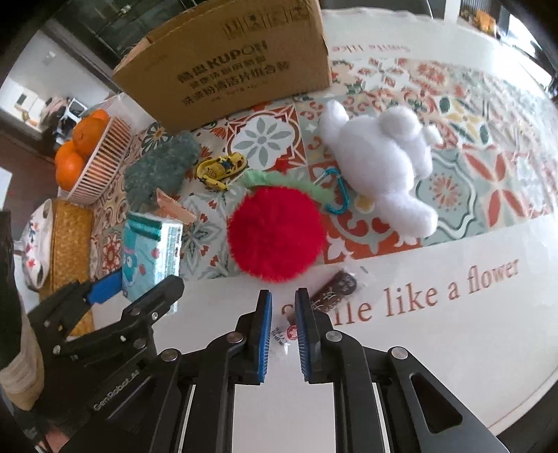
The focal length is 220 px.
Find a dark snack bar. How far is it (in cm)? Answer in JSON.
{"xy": [331, 291], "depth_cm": 16.8}
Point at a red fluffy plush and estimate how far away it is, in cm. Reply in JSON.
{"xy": [276, 233], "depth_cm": 14.7}
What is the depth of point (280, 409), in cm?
16.7
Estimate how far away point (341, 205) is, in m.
0.193
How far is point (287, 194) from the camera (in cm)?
15.1
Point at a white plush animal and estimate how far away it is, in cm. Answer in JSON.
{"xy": [384, 164], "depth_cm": 14.0}
